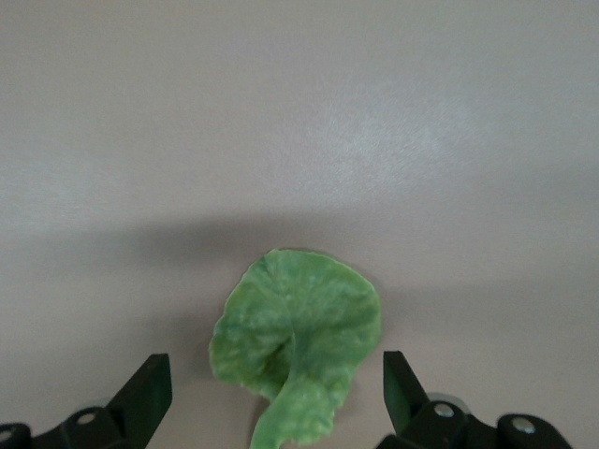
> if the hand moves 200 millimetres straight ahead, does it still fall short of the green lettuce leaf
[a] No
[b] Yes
a
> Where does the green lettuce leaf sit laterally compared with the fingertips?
8 millimetres to the right
